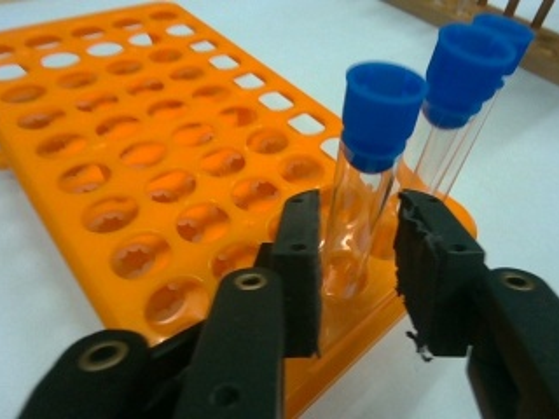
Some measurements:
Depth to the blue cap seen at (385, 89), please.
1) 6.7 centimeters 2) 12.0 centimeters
1) 6.7 centimeters
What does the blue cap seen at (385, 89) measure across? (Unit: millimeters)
13 millimeters
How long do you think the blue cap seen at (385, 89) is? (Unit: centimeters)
1.9 centimeters
